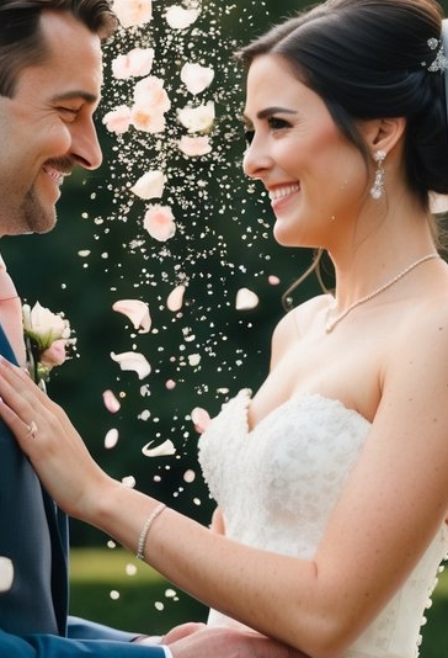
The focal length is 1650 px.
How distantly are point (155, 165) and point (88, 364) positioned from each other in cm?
1591

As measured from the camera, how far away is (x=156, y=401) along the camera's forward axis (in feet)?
64.7

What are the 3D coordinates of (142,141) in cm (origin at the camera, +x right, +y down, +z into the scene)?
(-22, -50, 437)

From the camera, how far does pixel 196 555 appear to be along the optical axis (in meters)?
3.28

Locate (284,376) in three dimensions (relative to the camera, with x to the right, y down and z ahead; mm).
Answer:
(145, 114, 3949)

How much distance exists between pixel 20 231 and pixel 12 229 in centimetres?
7

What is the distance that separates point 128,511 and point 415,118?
1.18m

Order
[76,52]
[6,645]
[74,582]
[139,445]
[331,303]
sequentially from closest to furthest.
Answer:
1. [6,645]
2. [76,52]
3. [331,303]
4. [74,582]
5. [139,445]

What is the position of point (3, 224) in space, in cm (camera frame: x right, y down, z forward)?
(-45, -21, 334)

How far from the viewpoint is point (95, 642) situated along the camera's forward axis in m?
3.00

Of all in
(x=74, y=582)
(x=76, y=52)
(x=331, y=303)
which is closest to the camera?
(x=76, y=52)

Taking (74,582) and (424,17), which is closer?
(424,17)

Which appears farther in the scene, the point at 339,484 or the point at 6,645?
the point at 339,484

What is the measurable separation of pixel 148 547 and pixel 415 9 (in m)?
1.45

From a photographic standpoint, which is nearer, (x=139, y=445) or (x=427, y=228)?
(x=427, y=228)

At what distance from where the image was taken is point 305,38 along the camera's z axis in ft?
12.4

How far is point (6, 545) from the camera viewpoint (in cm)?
305

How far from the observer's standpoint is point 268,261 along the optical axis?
53.6 ft

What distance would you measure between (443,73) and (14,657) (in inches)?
68.9

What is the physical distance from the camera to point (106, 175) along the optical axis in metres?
13.0

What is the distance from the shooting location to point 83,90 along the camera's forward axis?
11.0ft

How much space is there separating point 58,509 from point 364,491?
24.6 inches

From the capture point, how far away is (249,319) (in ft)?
60.9
